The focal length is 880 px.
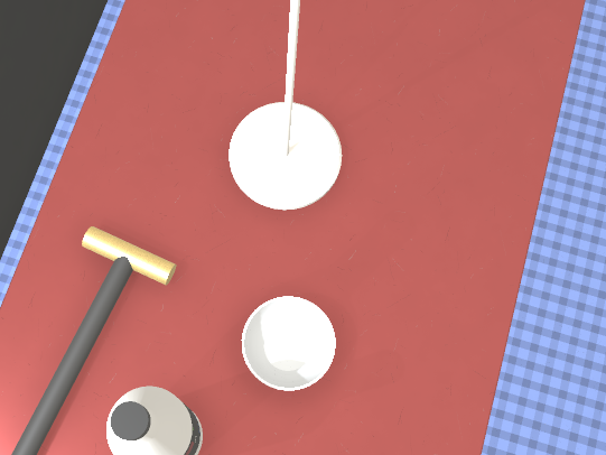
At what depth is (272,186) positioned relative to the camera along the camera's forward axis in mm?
1056

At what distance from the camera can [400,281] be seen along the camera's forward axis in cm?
104.5

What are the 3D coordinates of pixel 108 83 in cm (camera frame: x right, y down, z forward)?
(-24.7, -18.2, 109.9)

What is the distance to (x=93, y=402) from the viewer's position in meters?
0.992

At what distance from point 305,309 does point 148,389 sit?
0.835 feet

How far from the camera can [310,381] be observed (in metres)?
0.975

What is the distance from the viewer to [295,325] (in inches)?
40.23

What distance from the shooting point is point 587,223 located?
6.673 feet

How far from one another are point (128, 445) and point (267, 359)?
274 millimetres

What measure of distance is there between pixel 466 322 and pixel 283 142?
0.981 ft

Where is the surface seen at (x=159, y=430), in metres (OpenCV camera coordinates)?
(-0.124, 0.176, 0.760)

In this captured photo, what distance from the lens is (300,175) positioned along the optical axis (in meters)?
1.061

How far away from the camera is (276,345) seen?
3.329 feet

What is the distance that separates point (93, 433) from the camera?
983mm

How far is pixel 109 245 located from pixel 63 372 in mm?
152

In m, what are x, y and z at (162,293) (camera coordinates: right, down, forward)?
(-0.165, 0.077, 1.030)

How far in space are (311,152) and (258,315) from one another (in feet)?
0.697
